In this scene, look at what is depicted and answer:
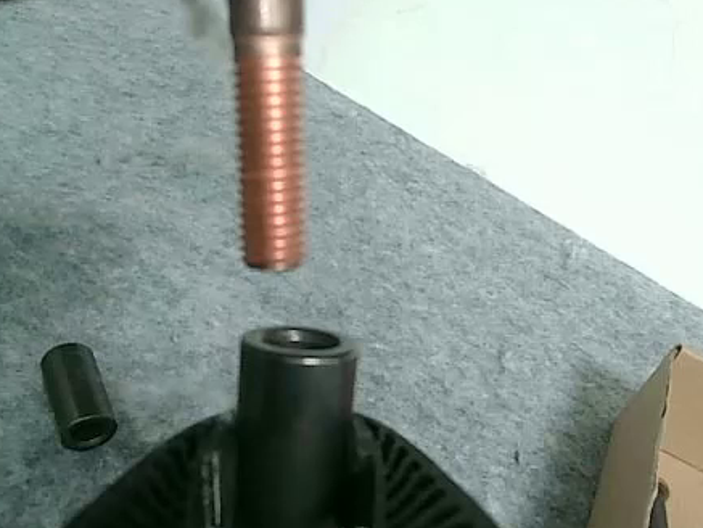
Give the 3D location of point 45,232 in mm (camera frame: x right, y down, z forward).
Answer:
(-129, -13, 304)

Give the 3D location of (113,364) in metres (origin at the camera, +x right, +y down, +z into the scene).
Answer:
(-0.086, 0.037, 0.260)

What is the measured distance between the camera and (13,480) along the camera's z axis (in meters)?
0.21

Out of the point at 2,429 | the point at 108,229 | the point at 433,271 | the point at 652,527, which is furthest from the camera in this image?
the point at 433,271

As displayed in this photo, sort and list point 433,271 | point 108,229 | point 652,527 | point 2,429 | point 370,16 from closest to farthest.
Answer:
point 2,429, point 652,527, point 108,229, point 433,271, point 370,16

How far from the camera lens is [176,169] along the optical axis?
0.38 meters

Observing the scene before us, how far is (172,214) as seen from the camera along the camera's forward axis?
34.3cm

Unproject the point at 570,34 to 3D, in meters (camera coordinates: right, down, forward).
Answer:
(0.127, -0.133, 0.432)

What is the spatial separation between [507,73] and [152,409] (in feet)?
1.04

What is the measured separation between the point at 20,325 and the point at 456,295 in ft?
0.68

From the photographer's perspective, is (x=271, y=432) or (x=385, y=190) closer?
(x=271, y=432)

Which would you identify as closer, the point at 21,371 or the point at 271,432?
the point at 271,432

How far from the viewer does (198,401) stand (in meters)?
0.26

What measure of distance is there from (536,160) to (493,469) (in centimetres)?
24.5

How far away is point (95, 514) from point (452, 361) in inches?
9.78

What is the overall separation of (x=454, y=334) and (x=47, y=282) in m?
0.18

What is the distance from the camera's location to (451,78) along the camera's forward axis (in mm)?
480

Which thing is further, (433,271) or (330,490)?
(433,271)

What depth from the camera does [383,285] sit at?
35.6 centimetres

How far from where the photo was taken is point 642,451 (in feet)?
0.86

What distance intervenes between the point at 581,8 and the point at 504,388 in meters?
0.23

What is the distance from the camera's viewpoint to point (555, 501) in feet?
0.92

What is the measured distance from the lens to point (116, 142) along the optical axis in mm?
378
